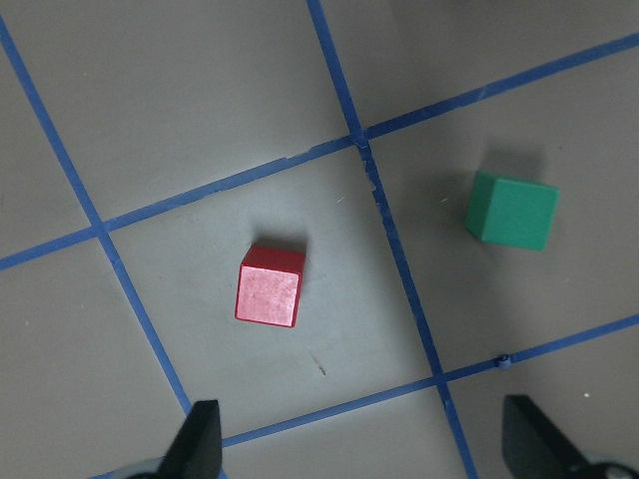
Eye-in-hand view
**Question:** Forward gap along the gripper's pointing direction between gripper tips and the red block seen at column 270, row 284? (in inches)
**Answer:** Roughly 7.8 inches.

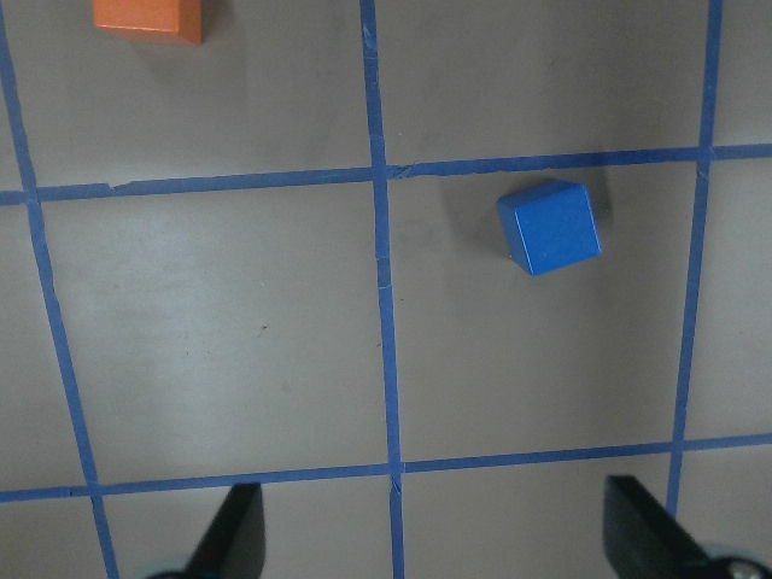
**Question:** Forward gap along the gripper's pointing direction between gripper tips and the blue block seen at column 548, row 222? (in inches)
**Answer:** Roughly 8.3 inches.

